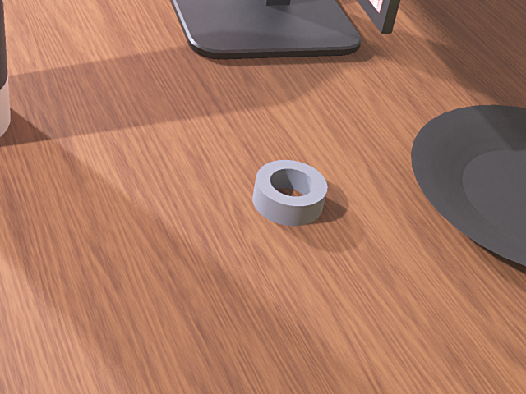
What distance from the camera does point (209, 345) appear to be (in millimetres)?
516

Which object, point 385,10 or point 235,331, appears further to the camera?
point 385,10

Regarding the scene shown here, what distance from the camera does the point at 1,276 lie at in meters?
0.54

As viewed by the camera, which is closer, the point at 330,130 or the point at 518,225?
the point at 518,225

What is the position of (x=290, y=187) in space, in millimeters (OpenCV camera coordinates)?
(21, -7, 642)

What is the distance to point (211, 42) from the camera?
77.2cm

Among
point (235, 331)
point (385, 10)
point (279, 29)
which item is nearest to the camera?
point (235, 331)

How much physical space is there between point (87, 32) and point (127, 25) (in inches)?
1.60

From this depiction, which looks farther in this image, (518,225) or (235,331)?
(518,225)

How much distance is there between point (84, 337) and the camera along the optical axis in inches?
19.99

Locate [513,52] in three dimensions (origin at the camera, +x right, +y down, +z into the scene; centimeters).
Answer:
(25.3, -14.7, 86.0)

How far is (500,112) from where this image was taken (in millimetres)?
736

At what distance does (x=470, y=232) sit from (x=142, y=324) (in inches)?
9.55

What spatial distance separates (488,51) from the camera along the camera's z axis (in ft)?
2.80

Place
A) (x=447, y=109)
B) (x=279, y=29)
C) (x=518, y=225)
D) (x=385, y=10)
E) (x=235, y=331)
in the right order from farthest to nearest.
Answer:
(x=279, y=29) → (x=447, y=109) → (x=518, y=225) → (x=385, y=10) → (x=235, y=331)

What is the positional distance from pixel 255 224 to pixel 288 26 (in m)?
0.28

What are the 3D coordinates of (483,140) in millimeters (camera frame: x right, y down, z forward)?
(186, -47, 715)

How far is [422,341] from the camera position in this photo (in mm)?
543

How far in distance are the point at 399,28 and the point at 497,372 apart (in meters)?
0.44

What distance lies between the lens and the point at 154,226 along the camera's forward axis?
1.935ft

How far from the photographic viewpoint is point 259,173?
62.1 centimetres

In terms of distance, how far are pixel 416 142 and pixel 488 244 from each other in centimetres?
11.8

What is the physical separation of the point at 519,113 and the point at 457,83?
0.08 meters
